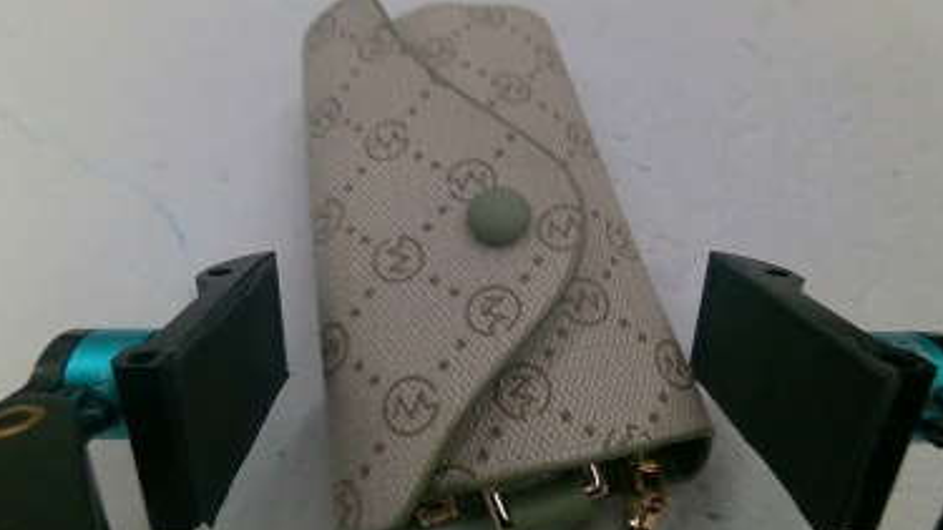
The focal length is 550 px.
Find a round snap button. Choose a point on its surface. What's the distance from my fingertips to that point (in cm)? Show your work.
Where the fingertips would meet: at (489, 309), depth ~ 11.2 cm
Round snap button: at (501, 214), depth ~ 9.2 cm
Ahead = object depth - fingertip depth = 9.2 - 11.2 = -2.0 cm
Right of the fingertips ~ 0.0 cm
Down from the fingertips ~ -1.7 cm
Straight-line distance = sqrt(ahead**2 + right**2 + down**2) = sqrt((-2.0)**2 + 0.0**2 + (-1.7)**2) = 2.6 cm
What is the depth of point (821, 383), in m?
0.068
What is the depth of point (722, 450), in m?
0.105
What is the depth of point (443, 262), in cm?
9.1
